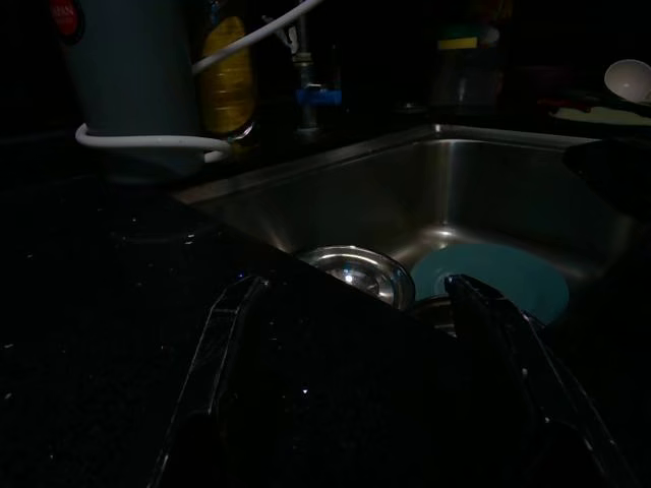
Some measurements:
The depth of the bowl @ (356,276) minus the depth of the point at (157,267) comes out to 30.1 cm.
distance from the point at (322,90) to the bowl @ (356,276) is roughly 25.3 cm
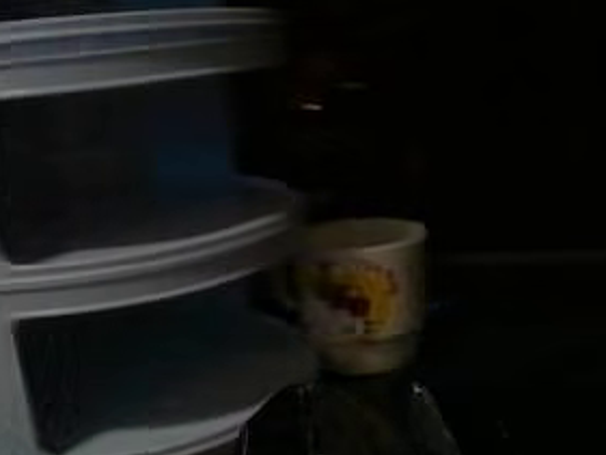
The depth of the point at (246,249) minus the depth of the point at (270,438) comes out to 35.1 cm.
distance from the small mug @ (356,290) to the point at (177,244) is roughly 13.9 cm
